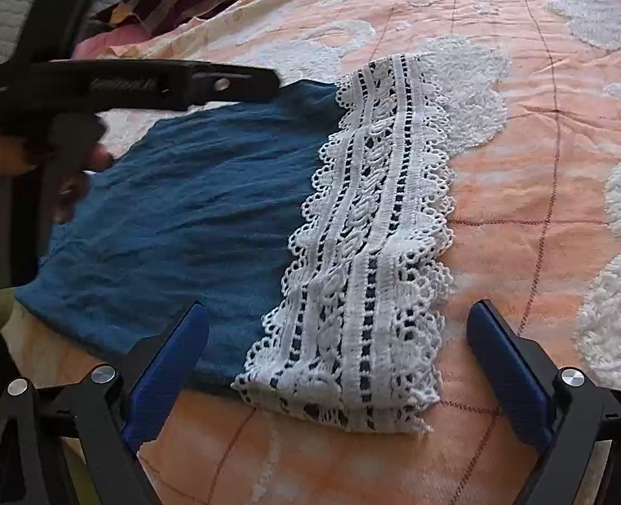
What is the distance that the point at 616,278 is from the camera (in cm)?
8.6

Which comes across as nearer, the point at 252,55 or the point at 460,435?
the point at 460,435

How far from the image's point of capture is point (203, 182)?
21.9cm

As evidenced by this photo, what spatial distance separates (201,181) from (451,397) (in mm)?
197

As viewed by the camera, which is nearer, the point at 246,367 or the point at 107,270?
the point at 246,367

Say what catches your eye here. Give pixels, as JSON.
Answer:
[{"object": "white lace hem", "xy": [353, 258]}]

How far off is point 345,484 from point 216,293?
0.101 metres

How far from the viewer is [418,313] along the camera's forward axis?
94 mm

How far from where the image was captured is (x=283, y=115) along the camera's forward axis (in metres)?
0.235

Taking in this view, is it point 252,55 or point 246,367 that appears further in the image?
point 252,55

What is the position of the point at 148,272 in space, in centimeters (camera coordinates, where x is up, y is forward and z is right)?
(-1.3, 17.9, -9.2)

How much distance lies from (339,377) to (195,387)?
0.075 metres

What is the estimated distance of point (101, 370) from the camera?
7.1 cm

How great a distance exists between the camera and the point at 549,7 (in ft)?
0.673

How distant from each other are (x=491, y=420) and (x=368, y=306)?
5.4cm

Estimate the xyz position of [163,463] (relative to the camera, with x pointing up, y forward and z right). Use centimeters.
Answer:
(-9.7, 12.3, -6.7)

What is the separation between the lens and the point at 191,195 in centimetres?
21.3

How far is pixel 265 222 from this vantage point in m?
0.167
